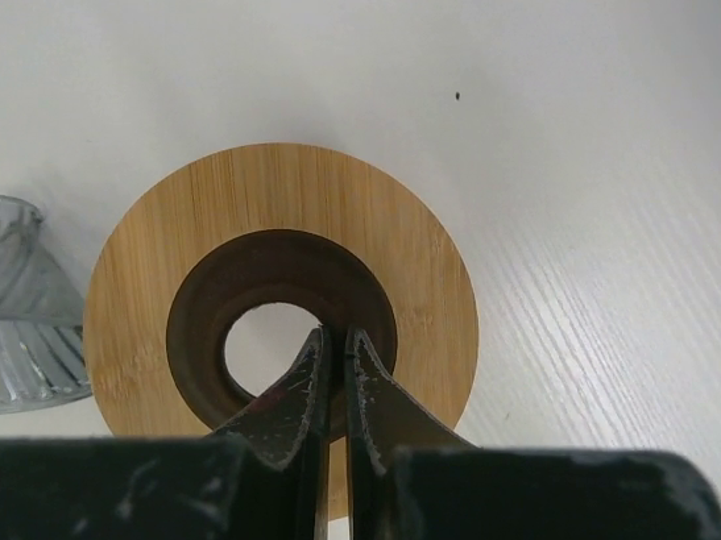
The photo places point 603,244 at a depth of 230 mm.
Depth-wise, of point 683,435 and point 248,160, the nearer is point 248,160.
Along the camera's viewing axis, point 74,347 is 242 mm out.
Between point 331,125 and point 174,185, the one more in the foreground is point 174,185.
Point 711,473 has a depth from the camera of 224 mm.
